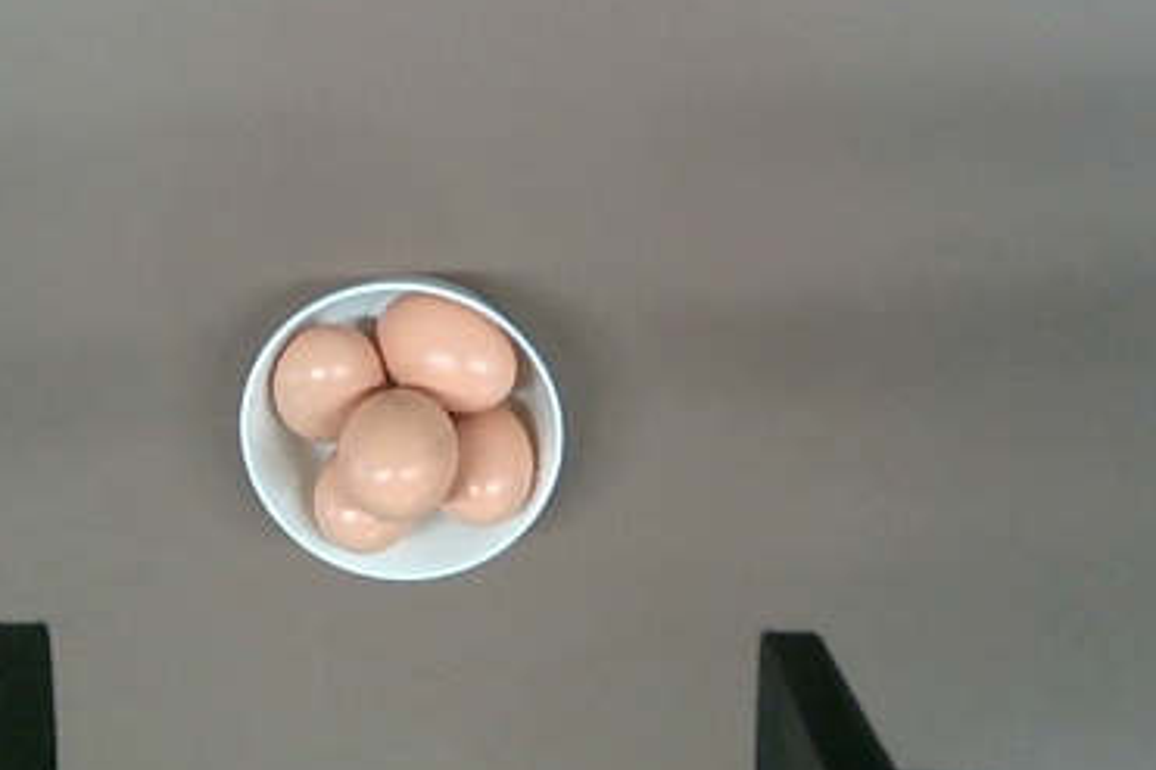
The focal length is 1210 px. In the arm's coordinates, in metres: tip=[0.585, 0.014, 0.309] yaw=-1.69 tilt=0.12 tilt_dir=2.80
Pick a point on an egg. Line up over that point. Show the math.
Egg: at (440, 350)
Spot straight below the gripper: (478, 186)
Gap right in the picture ≈ -0.013 m
Gap up in the picture ≈ -0.052 m
Picture right, in the arm's axes = (cos(yaw), sin(yaw)) = (cos(-1.69), sin(-1.69)) = (-0.119, -0.993)
Picture up, in the arm's axes = (-sin(yaw), cos(yaw)) = (0.993, -0.119)
Move = gap right × picture right + gap up × picture up = -0.013 × (-0.119, -0.993) + (-0.052) × (0.993, -0.119) = (-0.050, 0.019) m
New position = tip + move = (0.585, 0.014) + (-0.050, 0.019) = (0.535, 0.033) m
Distance to move = √((-0.050)² + 0.019²) = 0.053 m
Lined up already (within 0.02 m)? 0.053 ≥ 0.02, so no
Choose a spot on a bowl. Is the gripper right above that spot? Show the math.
Bowl: at (281, 462)
Spot straight below the gripper: (478, 186)
Gap right in the picture ≈ -0.076 m
Gap up in the picture ≈ -0.103 m
Picture right, in the arm's axes = (cos(yaw), sin(yaw)) = (cos(-1.69), sin(-1.69)) = (-0.119, -0.993)
Picture up, in the arm's axes = (-sin(yaw), cos(yaw)) = (0.993, -0.119)
Move = gap right × picture right + gap up × picture up = -0.076 × (-0.119, -0.993) + (-0.103) × (0.993, -0.119) = (-0.093, 0.088) m
New position = tip + move = (0.585, 0.014) + (-0.093, 0.088) = (0.492, 0.102) m
Distance to move = √((-0.093)² + 0.088²) = 0.128 m
Lined up (within 0.02 m)? 0.128 ≥ 0.02, so no
